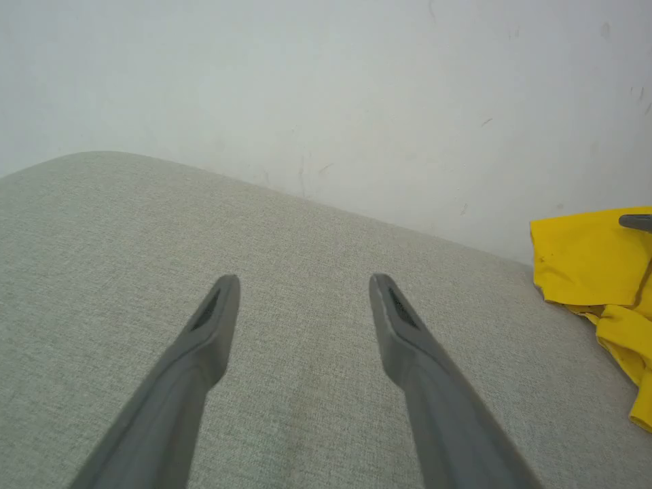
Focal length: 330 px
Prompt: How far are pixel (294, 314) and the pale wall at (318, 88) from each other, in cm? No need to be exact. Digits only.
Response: 35

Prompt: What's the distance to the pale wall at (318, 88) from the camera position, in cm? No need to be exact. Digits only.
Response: 45

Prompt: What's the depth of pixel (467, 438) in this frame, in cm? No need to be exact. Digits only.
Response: 6

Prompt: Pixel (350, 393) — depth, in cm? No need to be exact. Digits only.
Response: 19

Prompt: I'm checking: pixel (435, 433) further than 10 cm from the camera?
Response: No

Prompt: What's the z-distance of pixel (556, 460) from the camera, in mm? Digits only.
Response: 182

